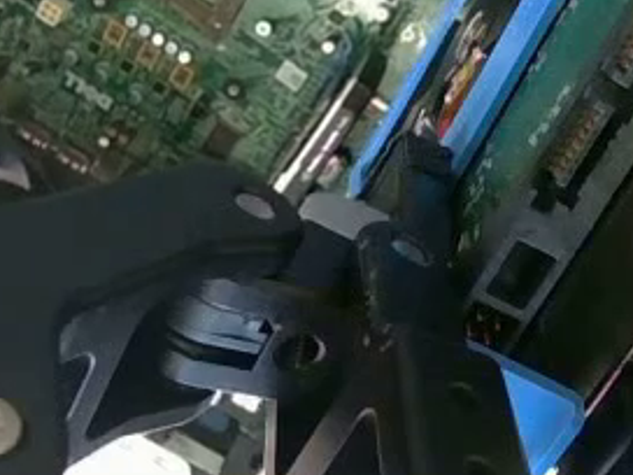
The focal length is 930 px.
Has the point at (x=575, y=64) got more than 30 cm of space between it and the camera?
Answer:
No
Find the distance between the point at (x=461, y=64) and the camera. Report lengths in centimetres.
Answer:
I'd estimate 17.9 cm.
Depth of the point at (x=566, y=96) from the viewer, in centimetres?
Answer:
Roughly 11.5 cm from the viewpoint.
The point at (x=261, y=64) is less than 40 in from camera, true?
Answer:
Yes
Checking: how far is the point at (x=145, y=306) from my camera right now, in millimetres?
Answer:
The camera is 100 mm from the point at (x=145, y=306).
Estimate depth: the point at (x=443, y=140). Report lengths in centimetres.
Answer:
About 16.3 cm.
